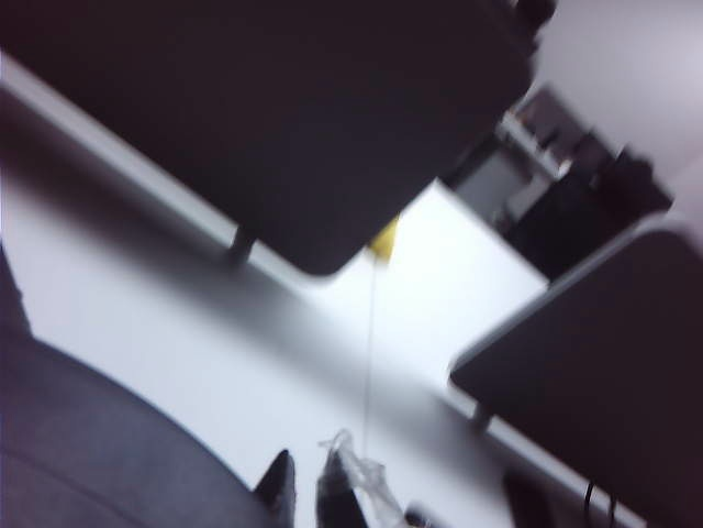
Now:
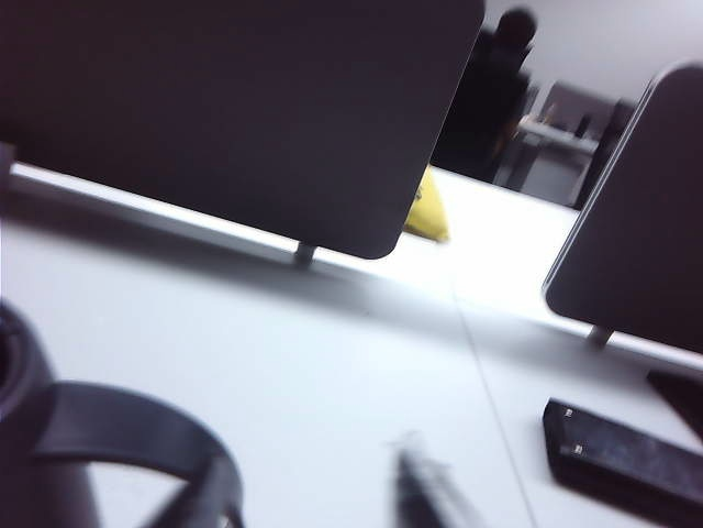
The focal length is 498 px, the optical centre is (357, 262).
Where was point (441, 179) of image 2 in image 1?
hidden
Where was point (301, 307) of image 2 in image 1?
[215, 327]
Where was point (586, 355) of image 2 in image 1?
[462, 441]
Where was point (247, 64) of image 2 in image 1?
[256, 46]
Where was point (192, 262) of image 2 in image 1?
[111, 232]
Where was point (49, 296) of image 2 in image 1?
out of view
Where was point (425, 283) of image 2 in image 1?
[349, 316]
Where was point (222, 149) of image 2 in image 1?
[191, 119]
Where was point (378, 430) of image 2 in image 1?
hidden
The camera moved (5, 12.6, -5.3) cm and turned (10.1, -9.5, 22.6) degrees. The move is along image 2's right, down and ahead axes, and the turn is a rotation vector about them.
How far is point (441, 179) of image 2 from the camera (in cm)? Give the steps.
In image 1: hidden, so can't triangulate
Depth: about 120.8 cm
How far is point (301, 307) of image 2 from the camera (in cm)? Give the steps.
In image 1: (215, 327)
Lens distortion: small
Corrected for the turn = (215, 327) rotated by (-10.1, 9.5, -22.6) degrees = (348, 449)
Parallax in y = 449 - 307 = 142 px
Pixels from centre = 449 - 262 = 187 px
Depth = (focal length * move down - pixels from centre * move ahead) / parallax = (498 * 12.6 - 187 * (-5.3)) / 142 = (6274.8 - (-991.1)) / 142 = 7265.9 / 142 = 51.2 cm
